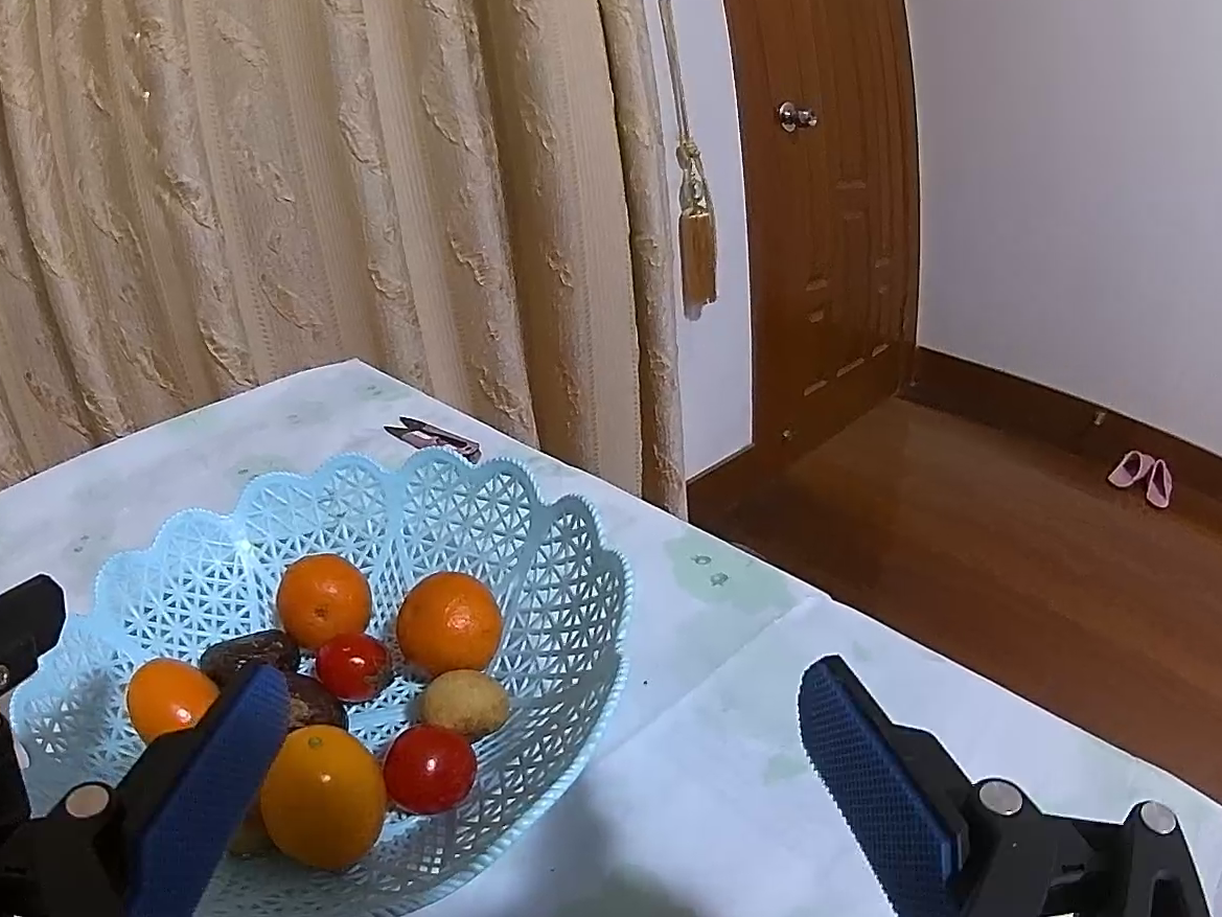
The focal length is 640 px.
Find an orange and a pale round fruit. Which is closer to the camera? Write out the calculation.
Orange: pixel (448, 623), depth ~ 21.0 cm
Pale round fruit: pixel (466, 698), depth ~ 19.0 cm
Compare the depths: 19.0 < 21.0
Answer: pale round fruit
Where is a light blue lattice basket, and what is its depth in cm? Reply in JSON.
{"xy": [205, 581], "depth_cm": 25.3}
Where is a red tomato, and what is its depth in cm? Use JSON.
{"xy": [431, 765], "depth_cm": 16.7}
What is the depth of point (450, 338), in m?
0.890
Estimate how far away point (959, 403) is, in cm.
195.7
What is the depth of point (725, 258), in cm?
128.7
